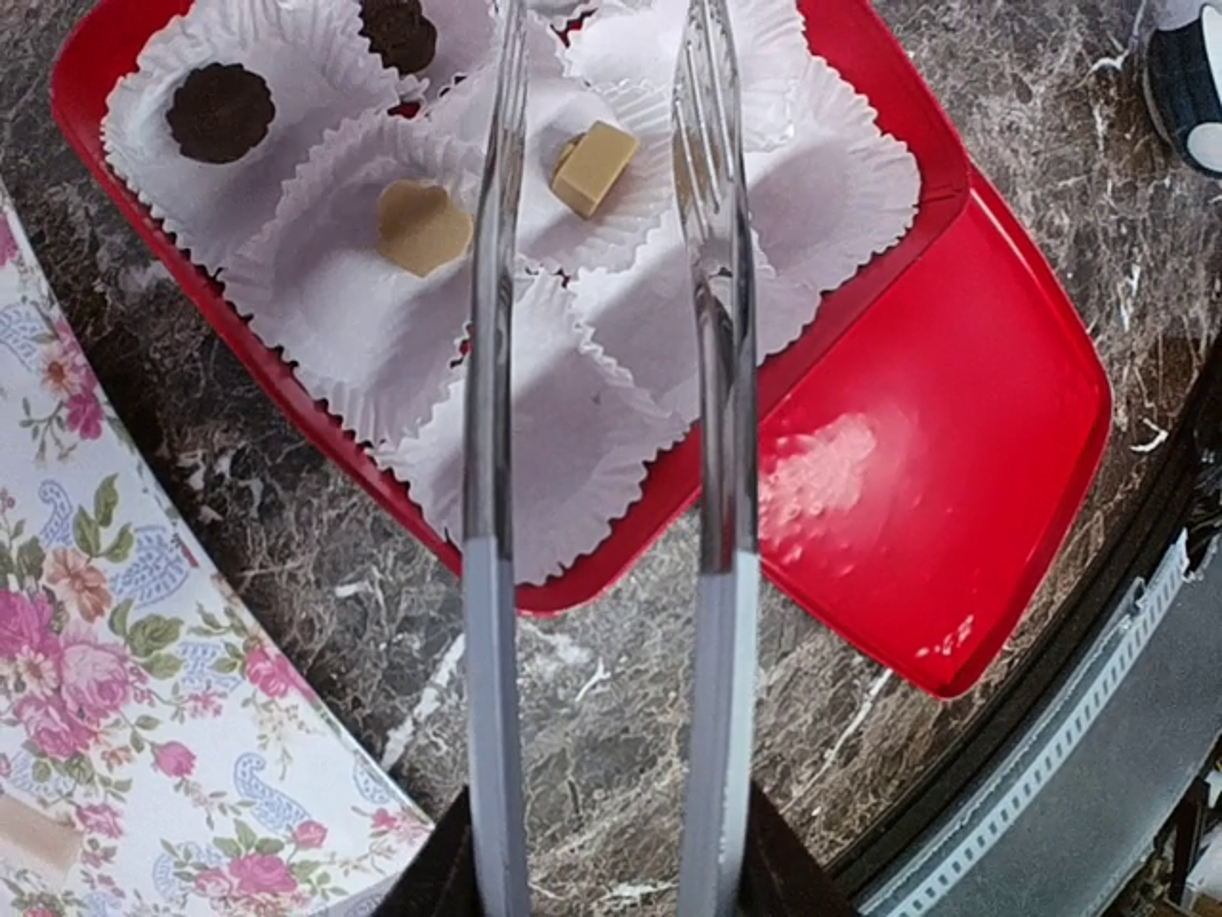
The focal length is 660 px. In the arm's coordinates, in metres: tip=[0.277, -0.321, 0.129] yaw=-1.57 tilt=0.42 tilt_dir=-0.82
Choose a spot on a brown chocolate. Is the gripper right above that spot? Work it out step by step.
Brown chocolate: pixel (222, 109)
Spot straight below the gripper: (494, 590)
Offset right in the image ≈ -0.076 m
Offset up in the image ≈ 0.142 m
Image right, in the arm's axes = (cos(yaw), sin(yaw)) = (cos(-1.57), sin(-1.57)) = (0.001, -1.000)
Image up, in the arm's axes = (-sin(yaw), cos(yaw)) = (1.000, 0.001)
Move = offset right × image right + offset up × image up = -0.076 × (0.001, -1.000) + 0.142 × (1.000, 0.001) = (0.142, 0.076) m
Goal = tip + move = (0.277, -0.321) + (0.142, 0.076) = (0.419, -0.245) m
Distance to move = √(0.142² + 0.076²) = 0.161 m
Lined up (within 0.02 m)? 0.161 ≥ 0.02, so no
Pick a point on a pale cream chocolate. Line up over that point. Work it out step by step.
Pale cream chocolate: pixel (426, 230)
Spot straight below the gripper: (494, 590)
Offset right in the image ≈ -0.018 m
Offset up in the image ≈ 0.105 m
Image right, in the arm's axes = (cos(yaw), sin(yaw)) = (cos(-1.57), sin(-1.57)) = (0.001, -1.000)
Image up, in the arm's axes = (-sin(yaw), cos(yaw)) = (1.000, 0.001)
Move = offset right × image right + offset up × image up = -0.018 × (0.001, -1.000) + 0.105 × (1.000, 0.001) = (0.105, 0.018) m
Goal = tip + move = (0.277, -0.321) + (0.105, 0.018) = (0.382, -0.303) m
Distance to move = √(0.105² + 0.018²) = 0.107 m
Lined up before moving (within 0.02 m)? 0.107 ≥ 0.02, so no
